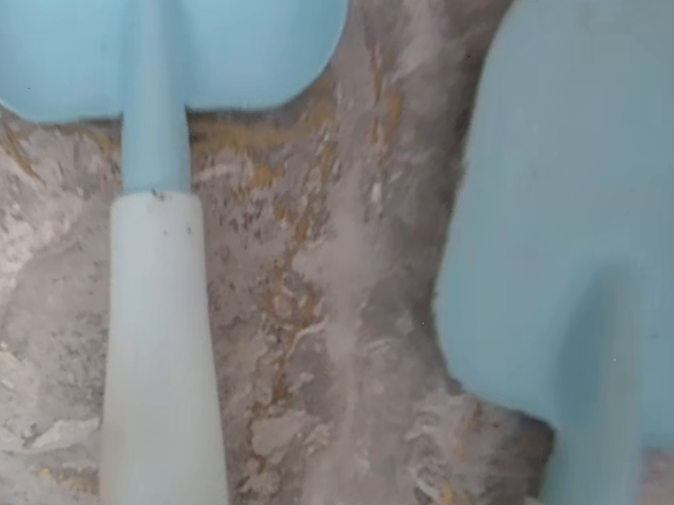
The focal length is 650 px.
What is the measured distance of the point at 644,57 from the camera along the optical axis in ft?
0.447

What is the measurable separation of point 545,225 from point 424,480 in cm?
5.1

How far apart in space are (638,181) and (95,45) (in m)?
0.104

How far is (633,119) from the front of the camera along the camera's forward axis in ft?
0.447

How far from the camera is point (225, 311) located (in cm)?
13.0

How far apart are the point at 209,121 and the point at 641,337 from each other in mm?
89

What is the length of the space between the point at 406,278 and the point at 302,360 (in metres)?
0.026

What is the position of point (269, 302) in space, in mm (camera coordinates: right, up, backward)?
(-15, -10, -132)

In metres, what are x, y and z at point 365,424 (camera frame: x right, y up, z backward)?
(0.004, -0.032, -0.134)

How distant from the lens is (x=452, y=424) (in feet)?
0.450

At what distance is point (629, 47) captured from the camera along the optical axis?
0.444ft

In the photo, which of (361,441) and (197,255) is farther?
(361,441)

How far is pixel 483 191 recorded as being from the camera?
0.411 feet

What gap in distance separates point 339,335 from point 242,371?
0.068 ft

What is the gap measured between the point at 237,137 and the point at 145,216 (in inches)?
1.30

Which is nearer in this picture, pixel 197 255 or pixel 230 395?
pixel 197 255

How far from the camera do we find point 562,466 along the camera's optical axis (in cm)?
13.0

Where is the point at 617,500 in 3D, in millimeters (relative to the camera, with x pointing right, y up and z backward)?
(46, -41, -128)

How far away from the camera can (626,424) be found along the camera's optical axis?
5.14 inches

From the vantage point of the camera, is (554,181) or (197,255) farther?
(554,181)

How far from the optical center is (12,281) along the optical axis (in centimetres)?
12.3
